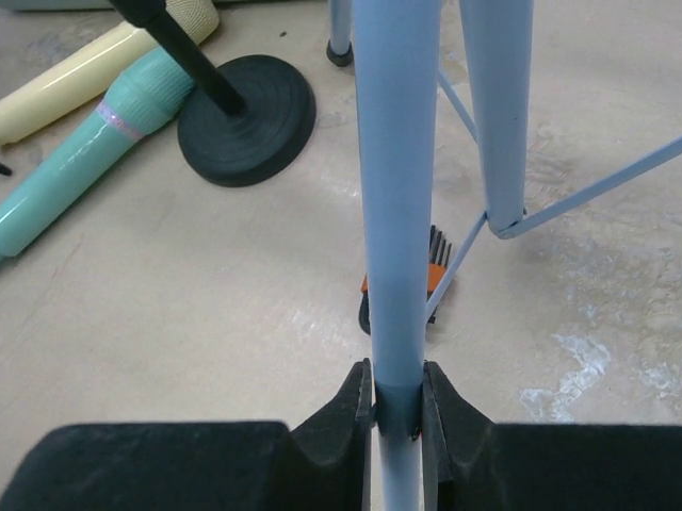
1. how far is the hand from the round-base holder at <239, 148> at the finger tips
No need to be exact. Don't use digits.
Two hundred forty-nine millimetres
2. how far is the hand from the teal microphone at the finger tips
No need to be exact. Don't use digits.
Three hundred eighteen millimetres
